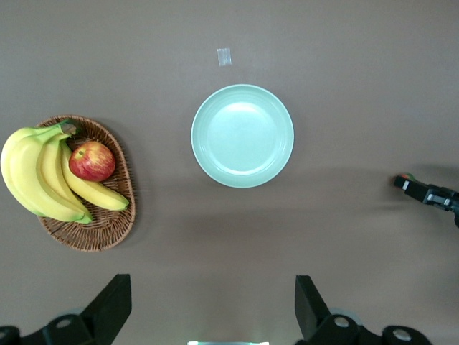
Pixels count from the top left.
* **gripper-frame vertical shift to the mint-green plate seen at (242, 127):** Up: 4.8 in.
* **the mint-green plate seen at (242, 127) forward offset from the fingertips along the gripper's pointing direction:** 15.6 in.
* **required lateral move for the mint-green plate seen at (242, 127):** Right.
